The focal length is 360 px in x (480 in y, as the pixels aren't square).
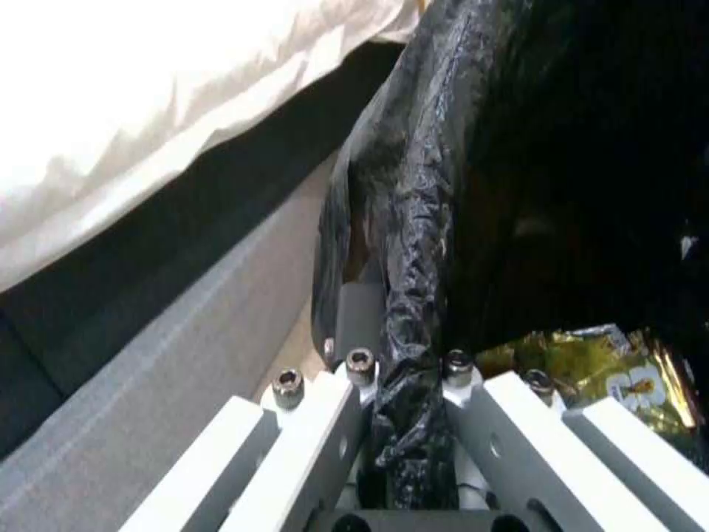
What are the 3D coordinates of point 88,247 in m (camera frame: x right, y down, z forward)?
(-0.266, -0.016, 0.359)

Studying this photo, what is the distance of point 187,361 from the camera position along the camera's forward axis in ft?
1.51

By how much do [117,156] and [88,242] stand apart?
0.285ft

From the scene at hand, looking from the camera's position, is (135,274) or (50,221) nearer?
(50,221)

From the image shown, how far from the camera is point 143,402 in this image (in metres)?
0.41

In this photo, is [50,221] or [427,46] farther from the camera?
[50,221]

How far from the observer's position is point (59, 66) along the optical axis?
0.28m

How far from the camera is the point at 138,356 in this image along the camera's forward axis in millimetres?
412

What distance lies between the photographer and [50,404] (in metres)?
0.36

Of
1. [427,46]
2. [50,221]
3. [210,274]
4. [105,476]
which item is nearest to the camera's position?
[427,46]

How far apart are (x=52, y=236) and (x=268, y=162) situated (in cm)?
28.5

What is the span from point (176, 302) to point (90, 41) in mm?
232

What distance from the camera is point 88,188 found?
0.30 meters

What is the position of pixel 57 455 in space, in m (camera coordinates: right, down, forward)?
(-0.289, 0.135, 0.348)

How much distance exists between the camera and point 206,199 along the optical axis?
1.509 feet

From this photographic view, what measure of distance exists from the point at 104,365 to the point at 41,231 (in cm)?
14.7

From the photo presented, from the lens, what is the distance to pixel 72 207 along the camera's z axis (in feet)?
0.99
